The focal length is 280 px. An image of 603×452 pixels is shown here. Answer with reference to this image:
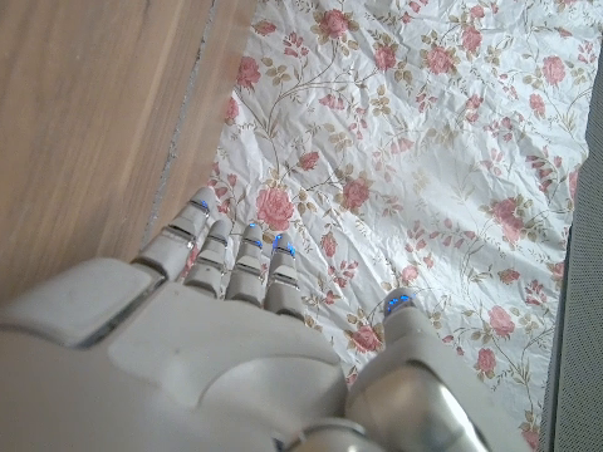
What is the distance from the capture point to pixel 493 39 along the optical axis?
0.70 meters

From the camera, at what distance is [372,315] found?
581mm

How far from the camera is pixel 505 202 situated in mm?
680

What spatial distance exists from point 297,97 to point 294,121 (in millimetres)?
46

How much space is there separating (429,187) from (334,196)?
0.21 meters

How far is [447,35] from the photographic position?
66.0cm

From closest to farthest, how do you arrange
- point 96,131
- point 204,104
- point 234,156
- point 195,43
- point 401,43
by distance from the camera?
point 96,131, point 195,43, point 204,104, point 234,156, point 401,43

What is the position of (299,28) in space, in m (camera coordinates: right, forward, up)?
(-0.007, 0.606, 0.383)

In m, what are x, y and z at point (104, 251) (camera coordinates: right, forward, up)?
(-0.140, 0.187, -0.017)

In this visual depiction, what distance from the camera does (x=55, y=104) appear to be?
11.2 cm

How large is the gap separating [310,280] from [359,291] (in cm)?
10.3

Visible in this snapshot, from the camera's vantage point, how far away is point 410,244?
631 mm

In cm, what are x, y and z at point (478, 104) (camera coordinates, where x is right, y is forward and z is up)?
(38.2, 66.6, 24.4)

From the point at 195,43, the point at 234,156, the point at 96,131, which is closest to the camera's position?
the point at 96,131

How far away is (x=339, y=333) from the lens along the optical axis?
56.6cm

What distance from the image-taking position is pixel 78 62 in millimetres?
120

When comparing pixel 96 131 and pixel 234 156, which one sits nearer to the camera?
pixel 96 131

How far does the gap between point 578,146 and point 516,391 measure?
0.54 meters

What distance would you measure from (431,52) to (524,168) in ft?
1.04

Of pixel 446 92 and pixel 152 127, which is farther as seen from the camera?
pixel 446 92

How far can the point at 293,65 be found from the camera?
59.5cm

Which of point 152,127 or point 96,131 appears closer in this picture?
point 96,131

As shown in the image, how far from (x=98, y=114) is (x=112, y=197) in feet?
0.18
